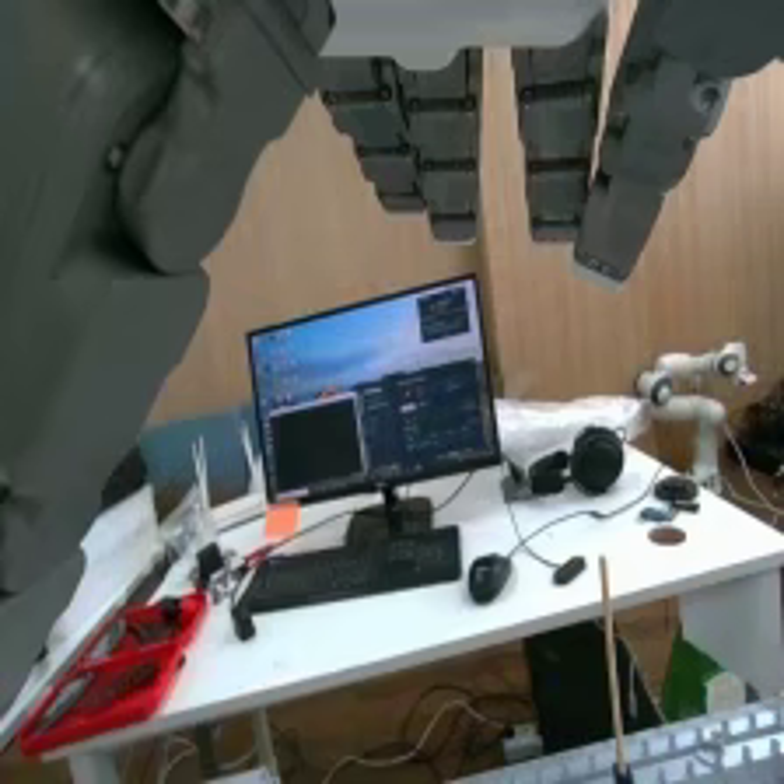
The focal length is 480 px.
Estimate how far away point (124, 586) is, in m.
1.155
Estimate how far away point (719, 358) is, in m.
2.480
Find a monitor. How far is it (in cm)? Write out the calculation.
Pixel: (397, 390)
Opposite edges: (257, 412), (488, 372)
Apparent size = sqrt((488 - 257)^2 + (412 - 372)^2) = 234 px
Real size ≈ 53.2 cm
Distance = focal length * real size / apparent size = 480 * 53.2 / 234 = 109.1 cm
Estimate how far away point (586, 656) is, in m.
1.021
